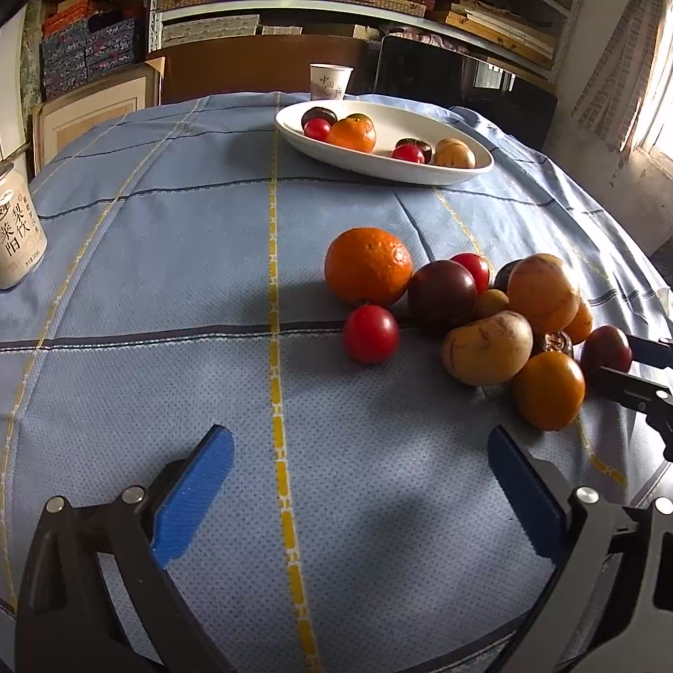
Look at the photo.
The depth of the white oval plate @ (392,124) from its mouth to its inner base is 29mm.
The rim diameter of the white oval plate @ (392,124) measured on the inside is 247mm.
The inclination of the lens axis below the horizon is 52°.
